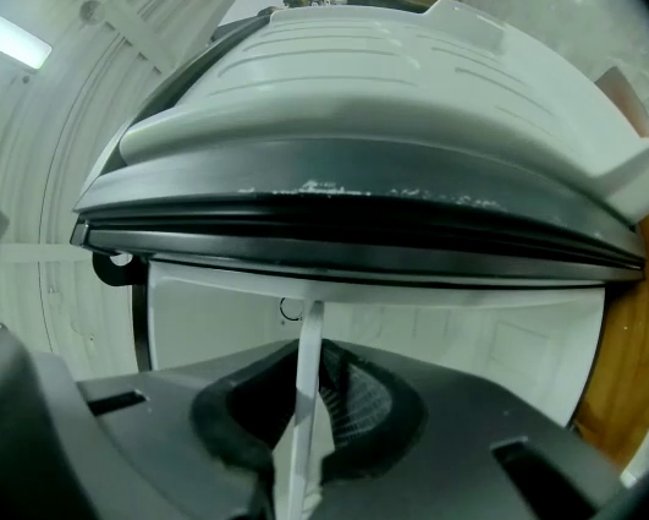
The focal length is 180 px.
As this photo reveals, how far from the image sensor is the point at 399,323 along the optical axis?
0.30 meters

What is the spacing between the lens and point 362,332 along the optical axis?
305mm

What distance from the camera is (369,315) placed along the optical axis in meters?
0.31

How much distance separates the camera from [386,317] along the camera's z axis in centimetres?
30.6

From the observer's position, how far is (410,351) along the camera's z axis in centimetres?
29.2

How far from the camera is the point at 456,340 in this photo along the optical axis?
29.5cm

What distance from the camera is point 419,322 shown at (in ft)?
0.96
